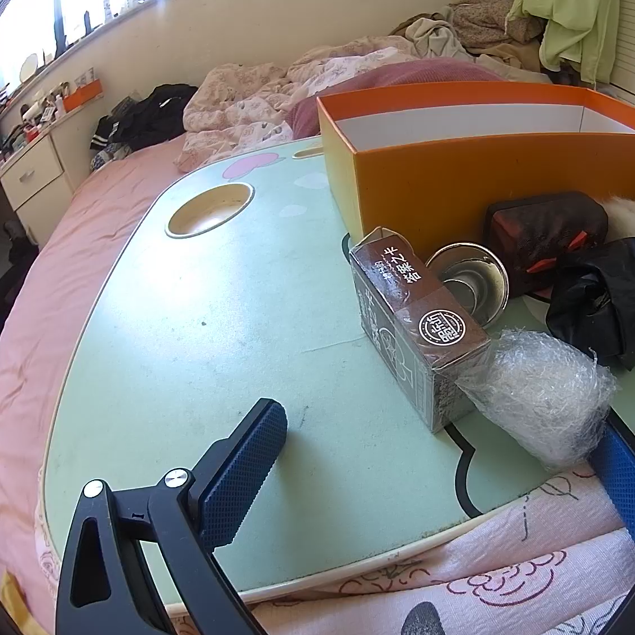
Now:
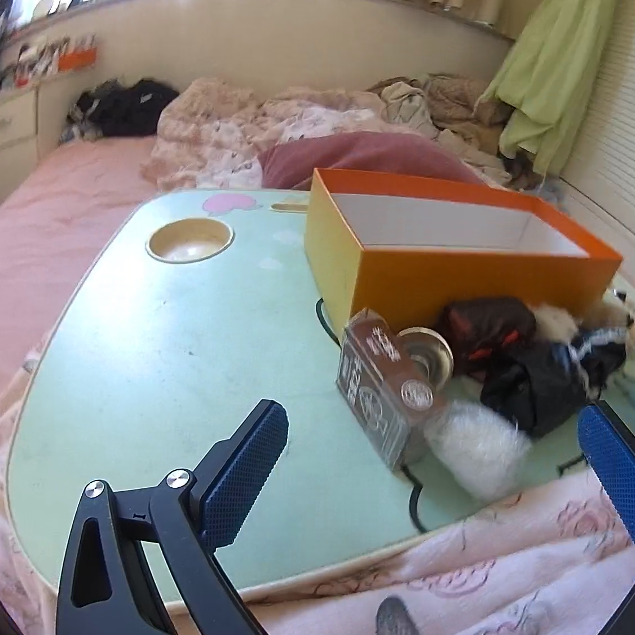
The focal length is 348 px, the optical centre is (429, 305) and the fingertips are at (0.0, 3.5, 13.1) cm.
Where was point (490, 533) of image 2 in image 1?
[561, 513]
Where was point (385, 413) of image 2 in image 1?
[407, 360]
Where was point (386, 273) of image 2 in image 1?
[395, 179]
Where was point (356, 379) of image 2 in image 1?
[373, 319]
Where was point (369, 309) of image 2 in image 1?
[383, 228]
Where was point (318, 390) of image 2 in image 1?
[342, 338]
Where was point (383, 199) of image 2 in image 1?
[402, 113]
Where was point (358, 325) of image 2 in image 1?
[365, 248]
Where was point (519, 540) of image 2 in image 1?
[600, 523]
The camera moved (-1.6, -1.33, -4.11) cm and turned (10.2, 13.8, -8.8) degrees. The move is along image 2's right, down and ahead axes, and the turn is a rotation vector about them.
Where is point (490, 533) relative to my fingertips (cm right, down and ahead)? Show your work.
Match in image 1: (561, 513)
Lens distortion: too large to triangulate
Depth by eye ≈ 11.8 cm
Right of the camera ≈ 2.5 cm
Down from the camera ≈ 9.3 cm
Offset = (right, down, depth) − fingertips = (2.5, 9.3, 11.8) − (0.0, 3.5, 13.1) = (2.5, 5.8, -1.3) cm
Would closing now pinch that exact spot? no
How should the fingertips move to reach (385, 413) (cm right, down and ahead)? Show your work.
Match in image 1: (407, 360)
Lens distortion: small
With the camera's turn undone = (407, 360) rotated by (-10.2, -13.8, 8.8) degrees = (303, 419)
Disparity in x = 303 − 385 = -82 px
Pixels from centre = 303 − 429 = -126 px
Depth = (focal length × move right − pixels from centre × move ahead) ÷ disparity = (348 × (-1.6) − (-126) × (-4.11)) ÷ (-82) = (-556.8 − 517.86) ÷ (-82) = -1074.66 ÷ (-82) = 13.1 cm
Right of the camera ≈ -1.7 cm
Down from the camera ≈ 4.3 cm
Offset = (right, down, depth) − fingertips = (-1.7, 4.3, 13.1) − (0.0, 3.5, 13.1) = (-1.7, 0.8, 0.0) cm
Would closing now pinch that exact spot? yes
